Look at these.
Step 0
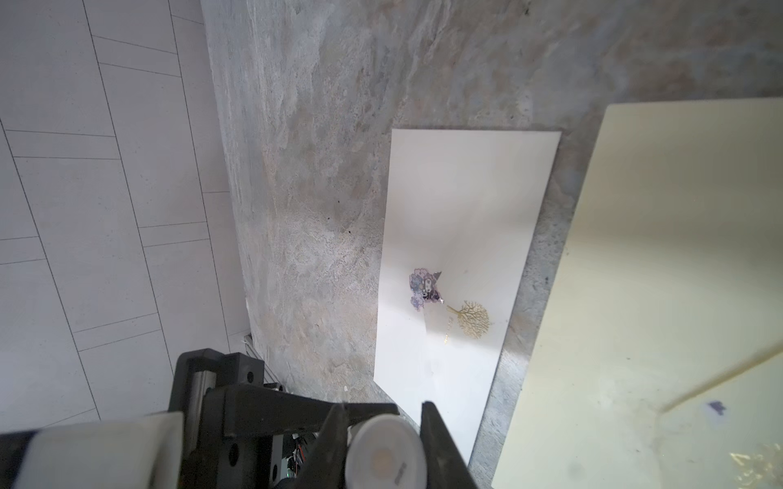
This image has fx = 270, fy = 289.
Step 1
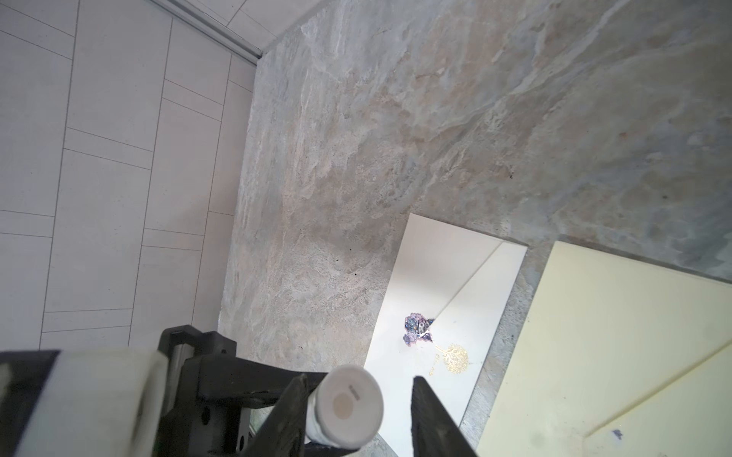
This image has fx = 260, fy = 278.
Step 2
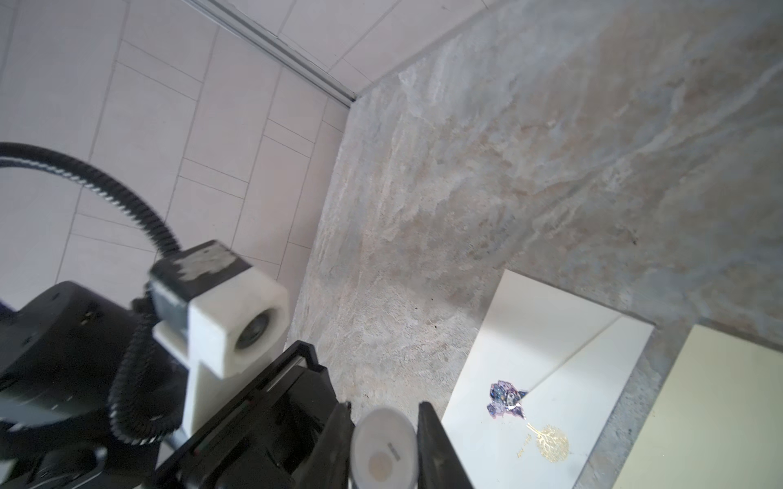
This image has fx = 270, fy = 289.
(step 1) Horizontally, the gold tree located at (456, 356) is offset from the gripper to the right.
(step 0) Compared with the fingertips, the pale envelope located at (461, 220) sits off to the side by 55 mm right.
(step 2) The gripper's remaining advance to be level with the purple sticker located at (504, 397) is 105 mm.
